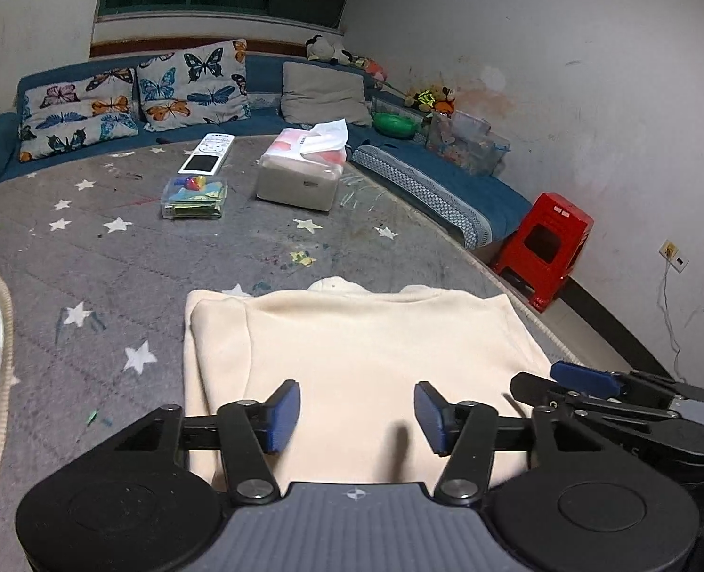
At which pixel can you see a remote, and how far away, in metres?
(207, 154), 0.410 metres

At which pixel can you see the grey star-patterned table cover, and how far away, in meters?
(120,264), 0.243 meters

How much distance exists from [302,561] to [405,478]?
12.9cm

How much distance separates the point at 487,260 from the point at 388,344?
1597 millimetres

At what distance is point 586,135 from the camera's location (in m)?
1.43

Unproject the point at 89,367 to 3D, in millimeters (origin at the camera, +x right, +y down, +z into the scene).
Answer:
(-164, 48, 169)

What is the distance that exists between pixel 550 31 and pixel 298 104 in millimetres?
1563

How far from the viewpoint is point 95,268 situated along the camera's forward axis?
0.23m

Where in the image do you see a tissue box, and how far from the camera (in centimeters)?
(304, 170), 35.0 centimeters

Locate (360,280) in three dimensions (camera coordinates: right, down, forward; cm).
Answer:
(0.8, -0.4, 30.3)

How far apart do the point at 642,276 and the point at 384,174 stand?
56.90 inches

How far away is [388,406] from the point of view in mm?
177

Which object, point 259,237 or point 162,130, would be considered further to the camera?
point 162,130

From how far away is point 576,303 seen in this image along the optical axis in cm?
169.6

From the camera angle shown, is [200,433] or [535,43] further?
[535,43]

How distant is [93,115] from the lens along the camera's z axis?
1.15m

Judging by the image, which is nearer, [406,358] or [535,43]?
[406,358]

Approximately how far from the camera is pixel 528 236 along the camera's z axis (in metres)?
1.54

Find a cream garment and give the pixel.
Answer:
(356, 344)

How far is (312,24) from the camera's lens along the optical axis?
2.32 meters

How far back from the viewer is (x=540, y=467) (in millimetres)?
60
